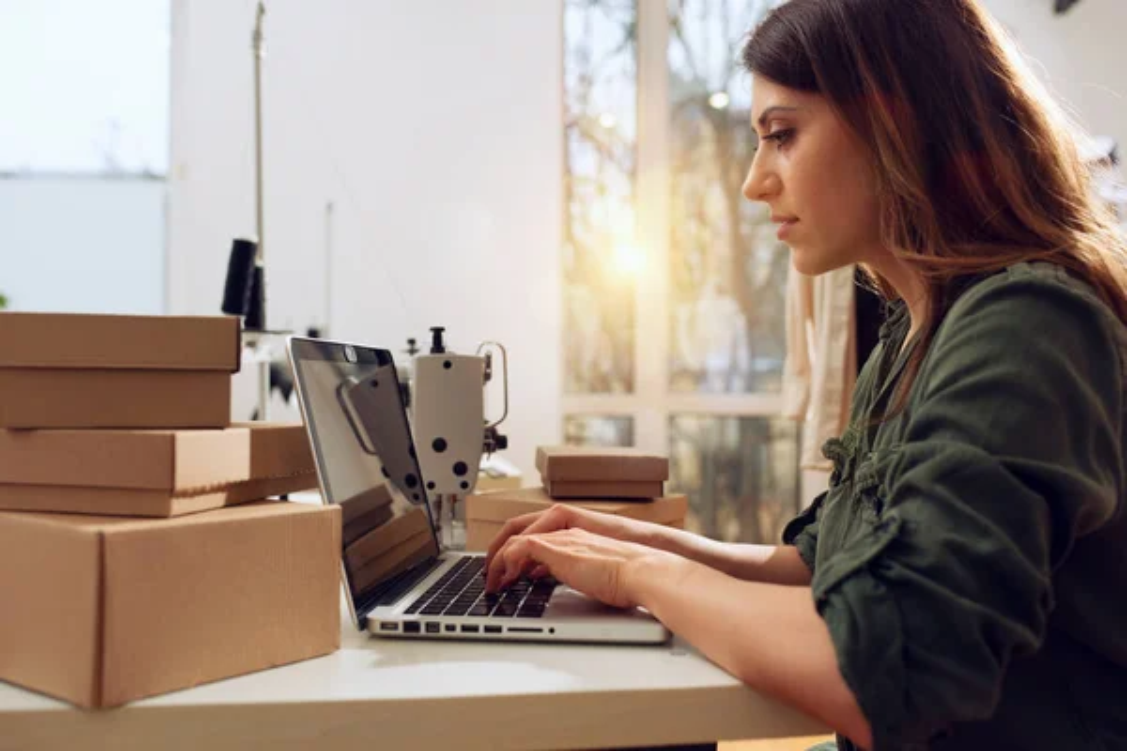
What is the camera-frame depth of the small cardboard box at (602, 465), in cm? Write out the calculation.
Edge pixels: (536, 462), (669, 465)
Physical size across the line of sight ≈ 18.1 cm
Apparent size = √((669 − 536)² + (465 − 462)²) = 133 px
Focal length ≈ 930 px
Depth = focal length × physical size / apparent size = 930 × 18.1 / 133 = 126.6 cm
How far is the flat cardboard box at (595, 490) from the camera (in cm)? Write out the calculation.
Edge pixels: (543, 489), (664, 489)
Physical size across the line of sight ≈ 16.6 cm
Apparent size = 664 − 543 = 121 px
Depth = focal length × physical size / apparent size = 930 × 16.6 / 121 = 127.6 cm
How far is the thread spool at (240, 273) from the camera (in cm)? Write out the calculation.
Edge pixels: (245, 238), (233, 315)
Physical size across the line of sight ≈ 16.5 cm
Apparent size = √((245 − 233)² + (315 − 238)²) = 78 px
Depth = focal length × physical size / apparent size = 930 × 16.5 / 78 = 196.7 cm
